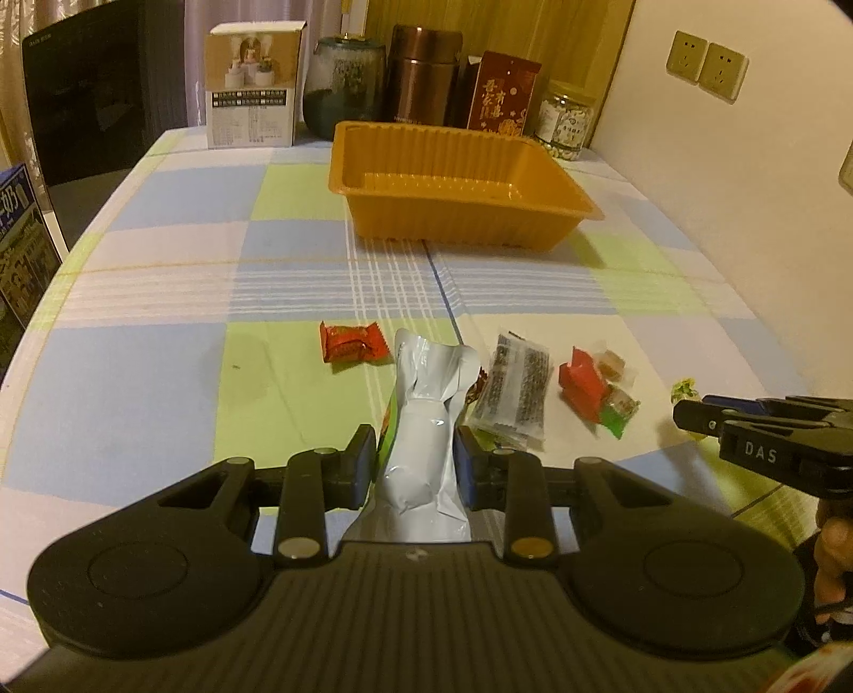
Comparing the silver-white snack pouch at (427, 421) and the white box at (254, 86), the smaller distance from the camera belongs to the silver-white snack pouch.
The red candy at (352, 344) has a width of 2.6 centimeters.
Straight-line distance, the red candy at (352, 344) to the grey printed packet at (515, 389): 11.1 centimeters.
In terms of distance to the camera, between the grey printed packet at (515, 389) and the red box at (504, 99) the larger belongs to the red box.
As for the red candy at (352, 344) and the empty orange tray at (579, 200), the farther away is the empty orange tray.
